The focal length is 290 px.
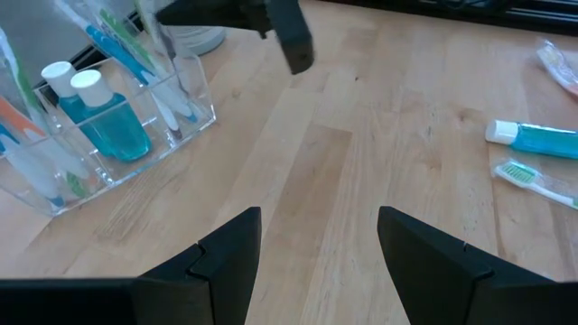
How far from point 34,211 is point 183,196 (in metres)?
0.134

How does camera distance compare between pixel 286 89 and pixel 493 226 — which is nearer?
pixel 493 226

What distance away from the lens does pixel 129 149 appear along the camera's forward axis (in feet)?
0.908

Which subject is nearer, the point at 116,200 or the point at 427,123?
the point at 116,200

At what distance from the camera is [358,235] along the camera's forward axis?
0.802ft

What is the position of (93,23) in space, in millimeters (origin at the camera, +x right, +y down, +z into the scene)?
(-163, -117, 239)

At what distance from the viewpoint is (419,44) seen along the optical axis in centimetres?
40.9

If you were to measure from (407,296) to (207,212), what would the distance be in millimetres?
206

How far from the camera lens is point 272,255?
0.235m

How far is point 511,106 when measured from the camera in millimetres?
332

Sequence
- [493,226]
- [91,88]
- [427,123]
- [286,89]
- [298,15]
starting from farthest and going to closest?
[286,89]
[427,123]
[493,226]
[91,88]
[298,15]

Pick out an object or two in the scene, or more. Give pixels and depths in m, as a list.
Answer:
- holder [107,107]: 0.239 m

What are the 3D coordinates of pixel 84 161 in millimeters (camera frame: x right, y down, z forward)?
(-174, -4, 244)

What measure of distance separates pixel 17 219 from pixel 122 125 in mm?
128

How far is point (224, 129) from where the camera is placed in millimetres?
319

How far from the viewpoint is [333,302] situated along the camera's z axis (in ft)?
0.701

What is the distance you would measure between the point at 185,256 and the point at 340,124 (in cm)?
27.3

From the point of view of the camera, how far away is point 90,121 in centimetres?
22.4
